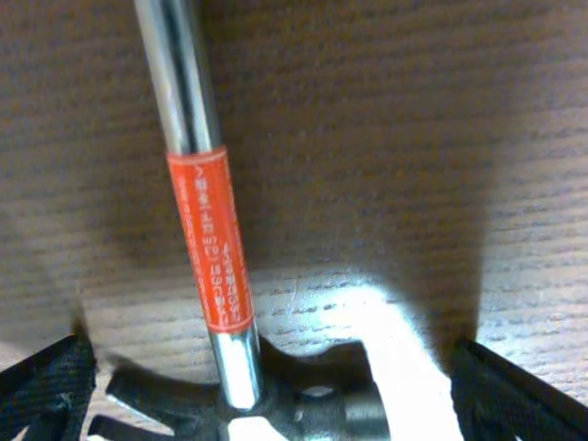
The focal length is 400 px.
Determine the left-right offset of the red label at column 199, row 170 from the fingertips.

11 millimetres left

